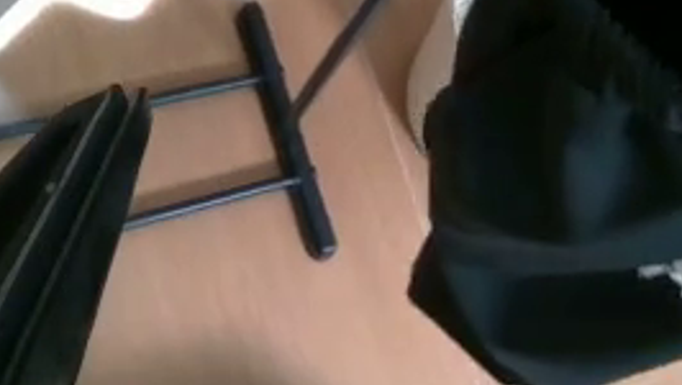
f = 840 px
| measured depth of pixel (201, 293) | 1.21 m. |
| Euclidean distance pixel (270, 70) to pixel (414, 168) | 0.28 m. |
| pixel (255, 306) ↔ pixel (42, 85) distance | 0.43 m. |
| pixel (255, 306) depth value | 1.23 m. |
| pixel (52, 70) → pixel (347, 198) length | 0.47 m. |
| pixel (270, 70) depth | 1.28 m. |
